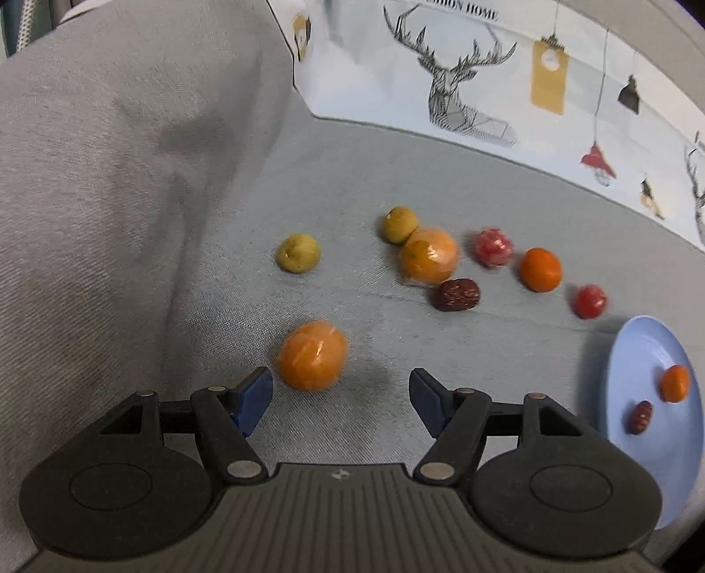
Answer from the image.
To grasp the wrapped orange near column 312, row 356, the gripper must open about 1.4 inches.
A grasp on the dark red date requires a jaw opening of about 0.9 inches.
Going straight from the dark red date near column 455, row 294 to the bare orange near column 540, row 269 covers 3.4 inches.
